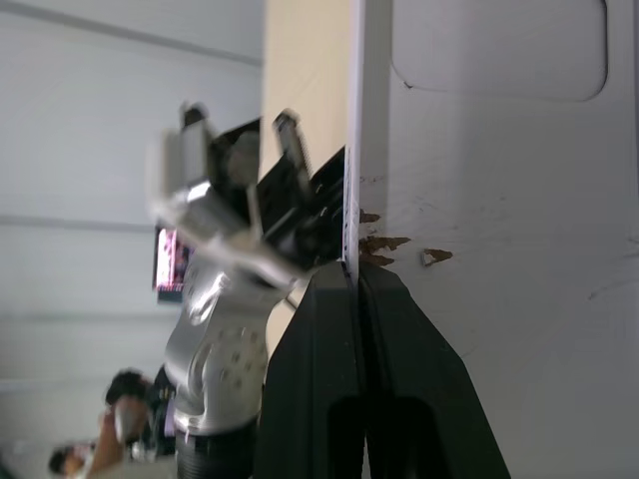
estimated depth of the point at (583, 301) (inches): 4.4
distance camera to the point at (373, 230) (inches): 4.1
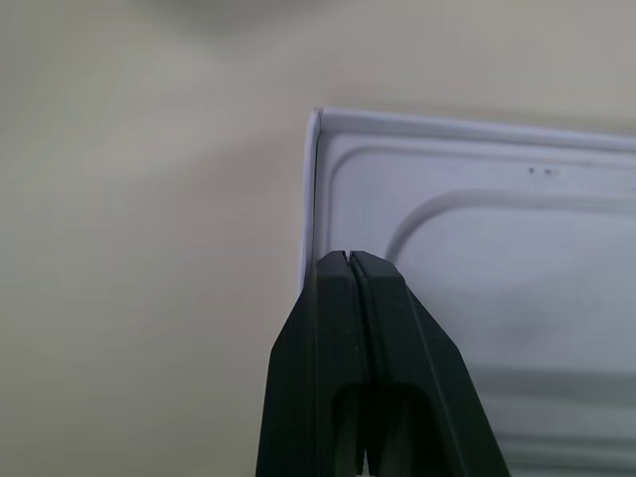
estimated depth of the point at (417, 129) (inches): 4.4
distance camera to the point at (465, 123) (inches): 4.5
